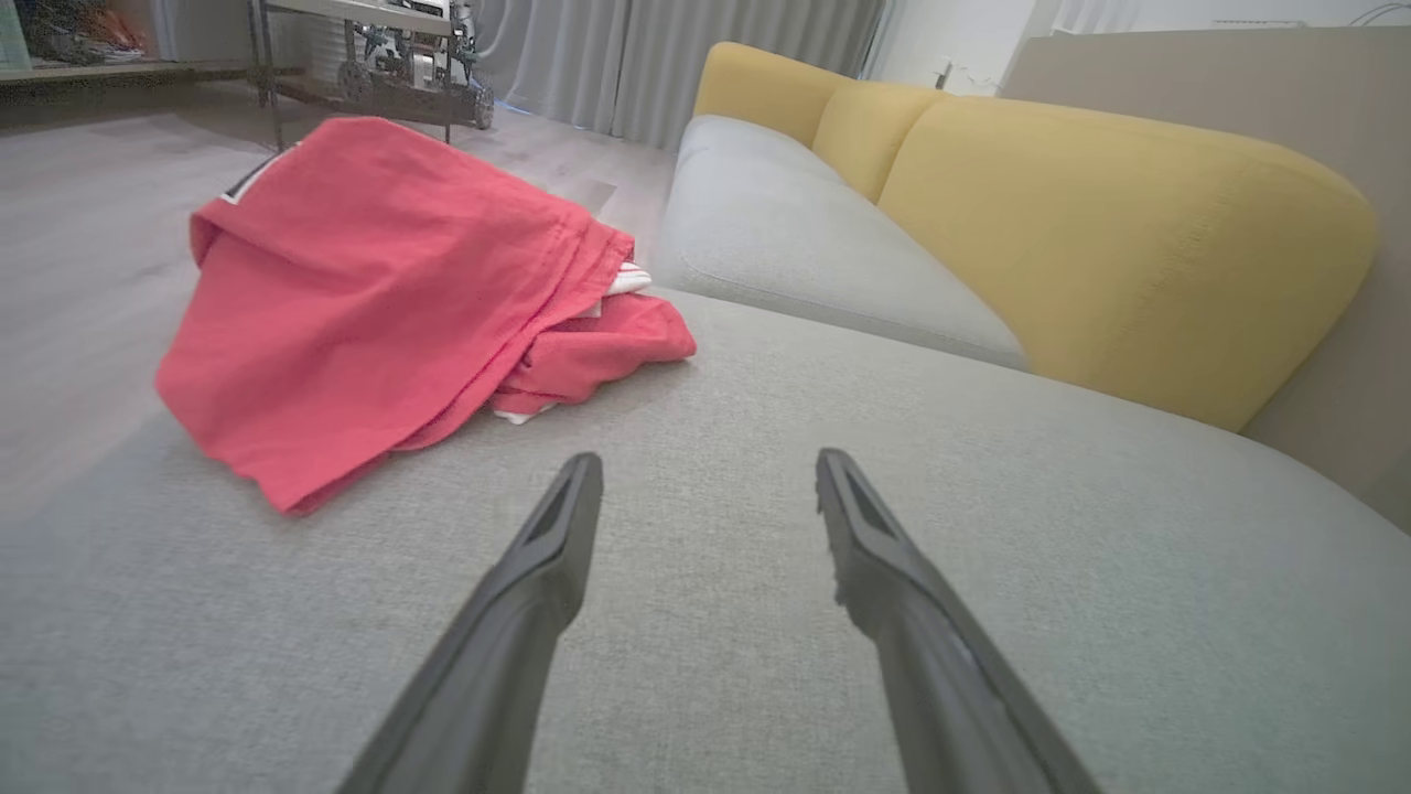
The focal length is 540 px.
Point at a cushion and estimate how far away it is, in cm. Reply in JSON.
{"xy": [1183, 582], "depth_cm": 30.6}
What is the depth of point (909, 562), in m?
0.074
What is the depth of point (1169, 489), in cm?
39.1
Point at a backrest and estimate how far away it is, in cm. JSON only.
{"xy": [1163, 244], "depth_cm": 63.4}
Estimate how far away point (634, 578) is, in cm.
23.0
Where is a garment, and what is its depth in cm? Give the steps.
Location: (394, 263)
Endpoints: (156, 381), (582, 209)
Span in the image = sqrt((582 - 156)^2 + (381 - 209)^2) = 459 px
Actual span ≈ 22.6 cm
Depth = focal length * actual span / span in the image = 540 * 22.6 / 459 = 26.6 cm
